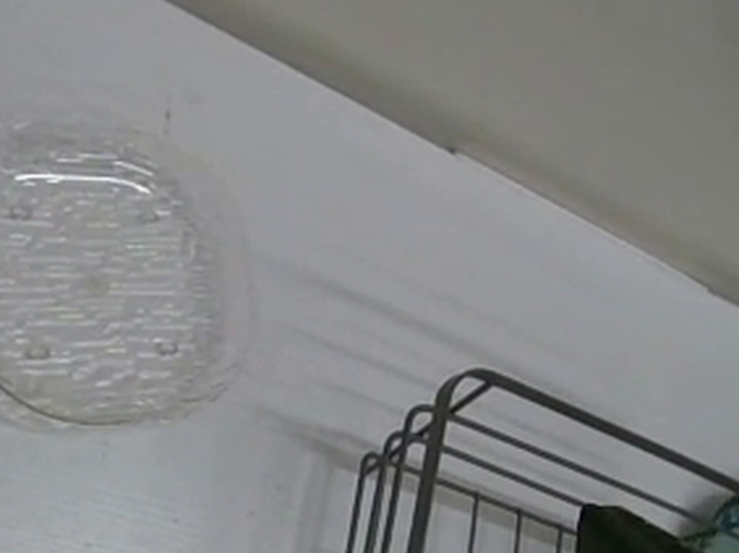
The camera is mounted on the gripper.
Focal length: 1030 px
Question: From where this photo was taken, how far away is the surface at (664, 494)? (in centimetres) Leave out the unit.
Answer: 64

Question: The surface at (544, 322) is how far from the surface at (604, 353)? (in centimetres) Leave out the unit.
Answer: 5

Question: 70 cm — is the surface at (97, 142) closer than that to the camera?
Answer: Yes.

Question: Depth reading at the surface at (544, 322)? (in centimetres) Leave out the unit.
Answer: 63

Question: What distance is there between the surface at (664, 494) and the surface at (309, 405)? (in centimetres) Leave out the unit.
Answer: 26

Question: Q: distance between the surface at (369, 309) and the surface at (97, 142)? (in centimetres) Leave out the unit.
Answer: 17

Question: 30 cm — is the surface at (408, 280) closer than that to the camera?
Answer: No.

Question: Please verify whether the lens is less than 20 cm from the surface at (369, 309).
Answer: No.

